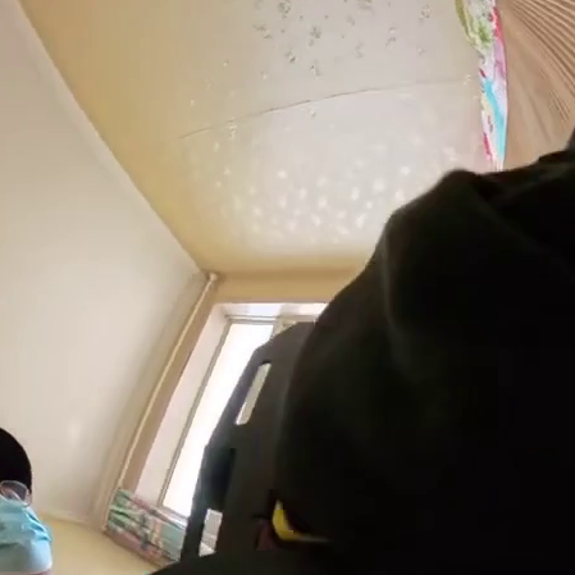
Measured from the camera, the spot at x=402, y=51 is 1.60 m away.
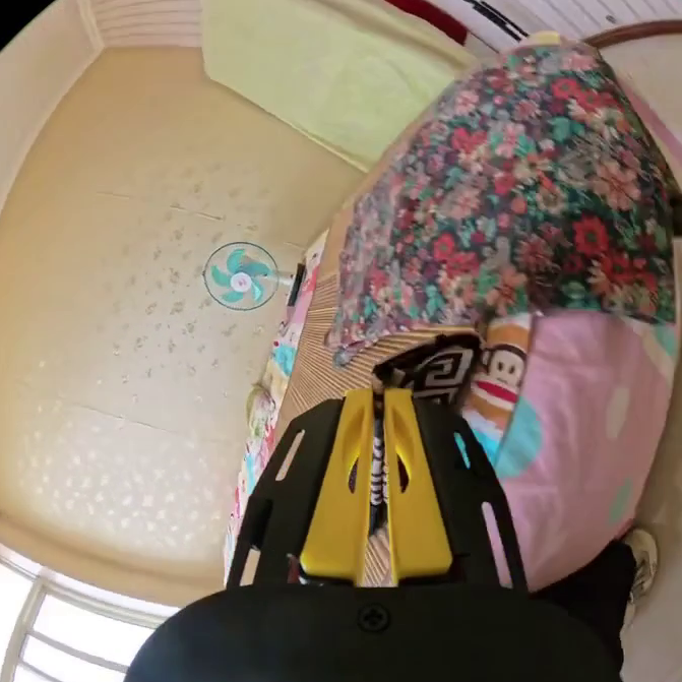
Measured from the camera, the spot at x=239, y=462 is 2.02 m away.
